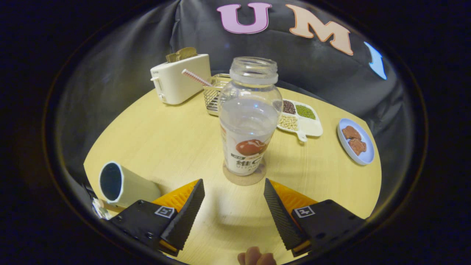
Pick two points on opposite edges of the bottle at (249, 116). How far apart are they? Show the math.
True span ≈ 5.4 cm
Edge pixels: (219, 118), (281, 114)
Span in pixels = √((281 − 219)² + (118 − 114)²) = 62 px
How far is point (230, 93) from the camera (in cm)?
8.8
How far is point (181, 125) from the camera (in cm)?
30.1
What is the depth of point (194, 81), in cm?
37.1
